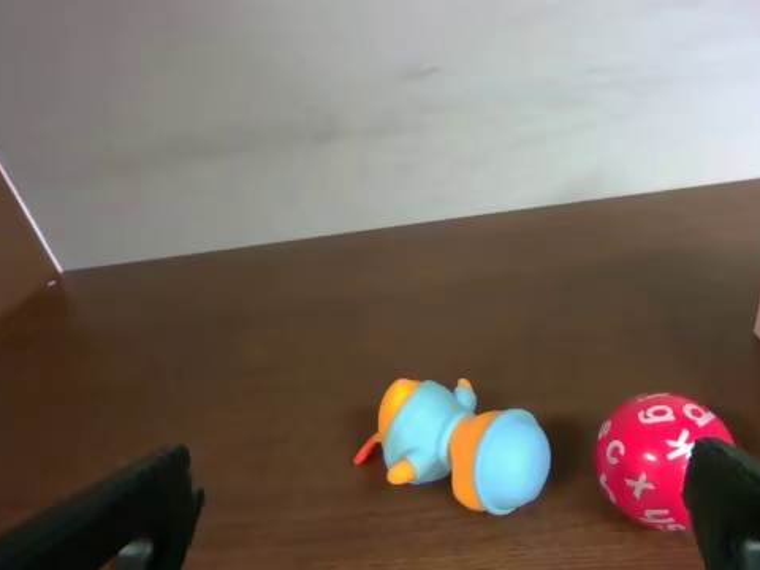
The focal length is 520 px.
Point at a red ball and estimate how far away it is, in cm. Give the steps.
Pixel: (651, 433)
Edges: (625, 514), (685, 399)
Size in the image = sqrt((685 - 625)^2 + (514 - 399)^2) = 130 px
Actual size ≈ 6.2 cm
Distance from the camera = focal length * actual size / size in the image = 520 * 6.2 / 130 = 24.8 cm
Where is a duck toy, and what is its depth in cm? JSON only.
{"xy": [488, 448], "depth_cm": 25.5}
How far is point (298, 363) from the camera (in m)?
0.42
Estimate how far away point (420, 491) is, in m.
0.30
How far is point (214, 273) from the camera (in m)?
0.59
